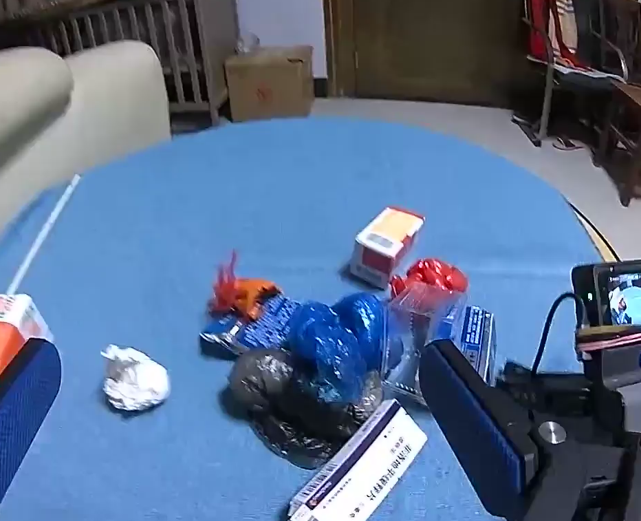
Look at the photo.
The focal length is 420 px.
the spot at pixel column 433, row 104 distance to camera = 8 feet.
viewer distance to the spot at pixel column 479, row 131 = 7 feet.
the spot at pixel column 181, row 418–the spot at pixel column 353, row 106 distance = 8 feet.
